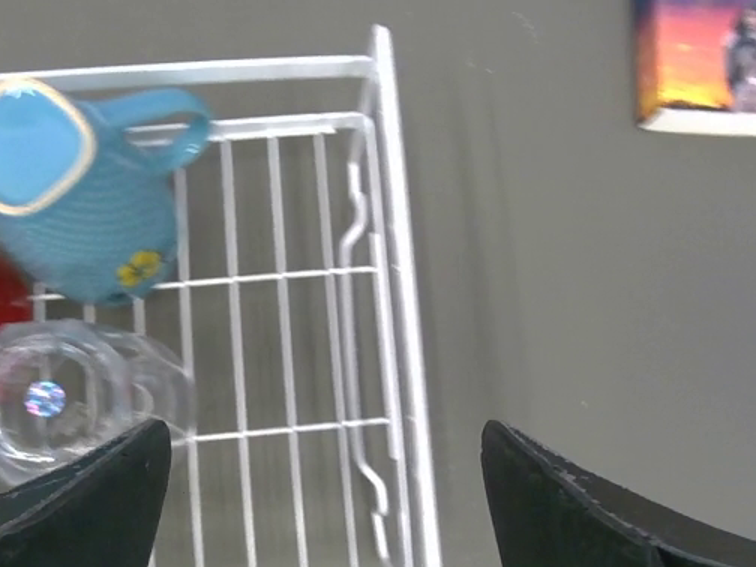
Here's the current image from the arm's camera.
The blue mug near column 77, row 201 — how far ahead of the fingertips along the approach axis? The axial distance from the jaws to the blue mug near column 77, row 201 is 111 millimetres.
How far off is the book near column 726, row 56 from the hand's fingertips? The book near column 726, row 56 sits 405 millimetres from the gripper's fingertips.
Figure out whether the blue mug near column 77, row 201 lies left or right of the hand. In this image, the blue mug near column 77, row 201 sits on the gripper's left.
